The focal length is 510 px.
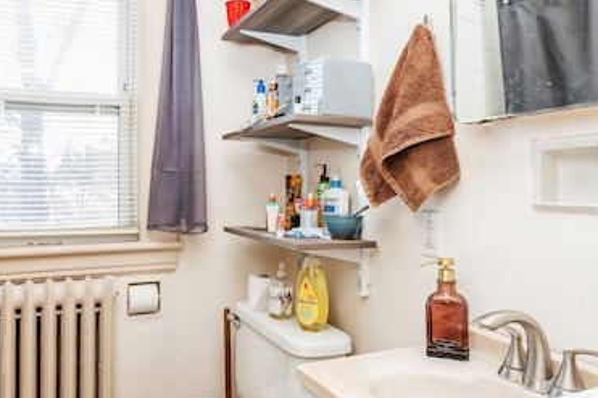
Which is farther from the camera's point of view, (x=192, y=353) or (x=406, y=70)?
(x=192, y=353)

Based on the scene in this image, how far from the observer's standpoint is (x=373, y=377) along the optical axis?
1.06 m

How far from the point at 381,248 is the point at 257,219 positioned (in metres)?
0.74

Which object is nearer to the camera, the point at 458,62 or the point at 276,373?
the point at 458,62

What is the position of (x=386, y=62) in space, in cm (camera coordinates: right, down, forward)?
(24, -39, 148)

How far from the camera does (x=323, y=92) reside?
1452mm

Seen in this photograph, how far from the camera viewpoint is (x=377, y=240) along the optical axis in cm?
154

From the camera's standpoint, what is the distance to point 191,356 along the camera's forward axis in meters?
2.03

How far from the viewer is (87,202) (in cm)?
190

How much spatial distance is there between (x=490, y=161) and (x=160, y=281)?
1.31 m

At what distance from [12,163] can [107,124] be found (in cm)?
37

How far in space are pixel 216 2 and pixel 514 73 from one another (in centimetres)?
132

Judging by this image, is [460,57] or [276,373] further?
[276,373]

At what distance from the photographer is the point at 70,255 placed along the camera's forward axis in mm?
1798

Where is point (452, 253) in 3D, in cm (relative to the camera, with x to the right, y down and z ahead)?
(37, 13, 129)

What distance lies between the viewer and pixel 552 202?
1.06 m

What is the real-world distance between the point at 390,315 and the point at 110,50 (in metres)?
1.43

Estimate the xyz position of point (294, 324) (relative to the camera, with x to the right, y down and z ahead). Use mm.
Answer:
(-22, 411, 1681)

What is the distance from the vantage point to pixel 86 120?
74.7 inches

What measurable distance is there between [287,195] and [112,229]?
0.70m

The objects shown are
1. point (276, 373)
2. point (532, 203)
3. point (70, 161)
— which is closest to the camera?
point (532, 203)

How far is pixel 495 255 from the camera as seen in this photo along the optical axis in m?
1.18

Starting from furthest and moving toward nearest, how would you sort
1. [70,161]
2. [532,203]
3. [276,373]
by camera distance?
[70,161], [276,373], [532,203]
